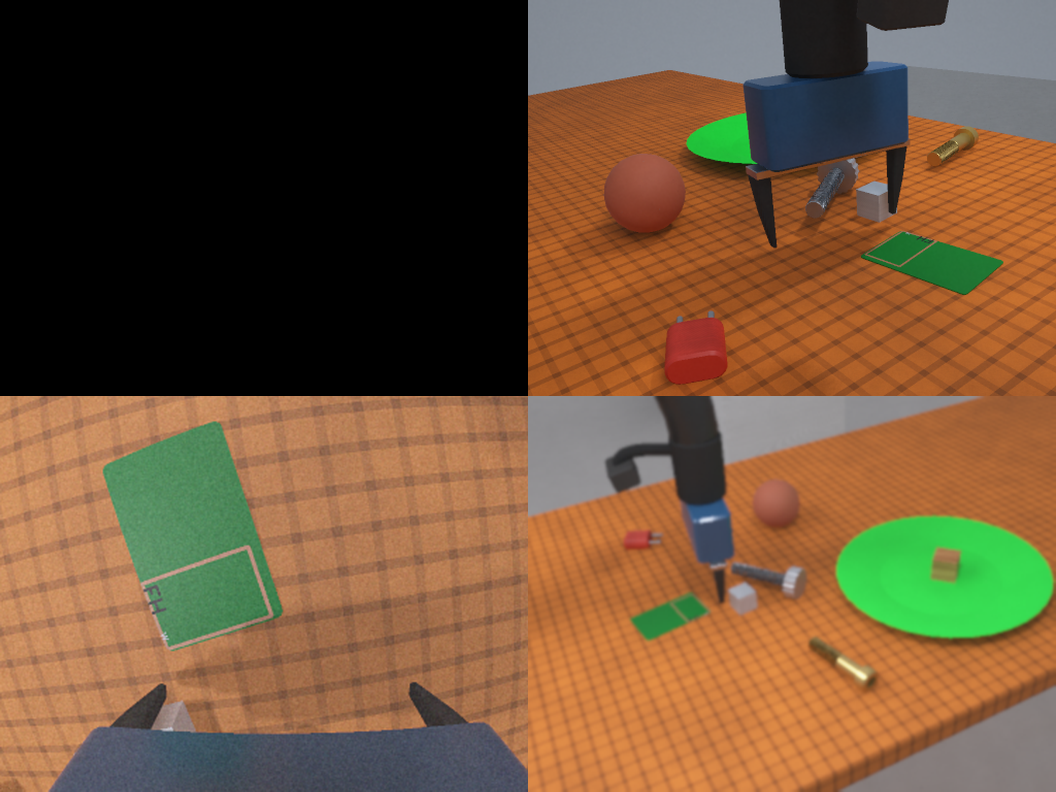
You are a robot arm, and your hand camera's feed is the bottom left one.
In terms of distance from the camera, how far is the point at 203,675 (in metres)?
0.177

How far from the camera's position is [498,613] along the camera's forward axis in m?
0.169

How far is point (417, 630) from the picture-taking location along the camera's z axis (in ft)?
0.562

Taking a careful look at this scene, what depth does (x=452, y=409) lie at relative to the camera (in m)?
0.151

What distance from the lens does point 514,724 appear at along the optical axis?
0.597 ft

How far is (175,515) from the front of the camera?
16.2 centimetres

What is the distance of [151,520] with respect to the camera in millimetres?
163

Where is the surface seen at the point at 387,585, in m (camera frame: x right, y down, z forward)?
(0.053, -0.004, 0.167)

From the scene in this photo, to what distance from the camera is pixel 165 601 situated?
0.170 metres

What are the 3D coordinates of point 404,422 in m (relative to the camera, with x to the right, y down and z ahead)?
(0.058, -0.073, 0.153)

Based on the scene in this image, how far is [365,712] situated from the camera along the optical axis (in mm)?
180

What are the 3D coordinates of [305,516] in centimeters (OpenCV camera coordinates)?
(1.6, -3.1, 16.2)
